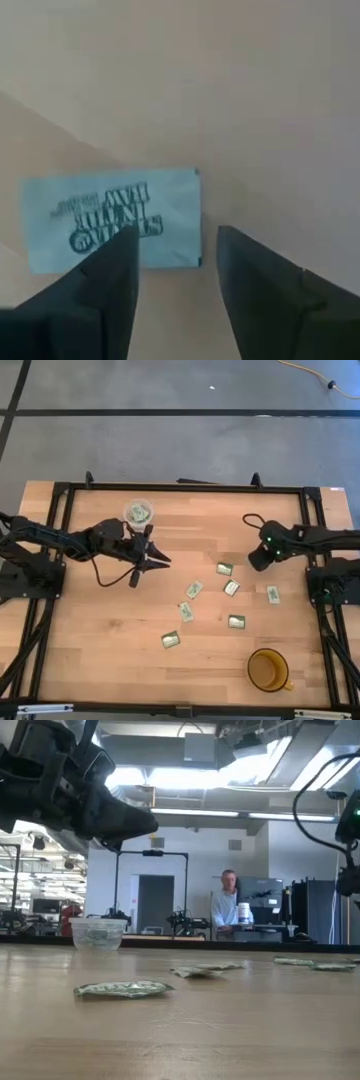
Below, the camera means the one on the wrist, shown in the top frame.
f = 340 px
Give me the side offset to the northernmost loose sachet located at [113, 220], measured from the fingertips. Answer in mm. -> 22 millimeters left
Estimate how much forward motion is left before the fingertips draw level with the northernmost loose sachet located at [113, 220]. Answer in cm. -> ~1.0 centimeters
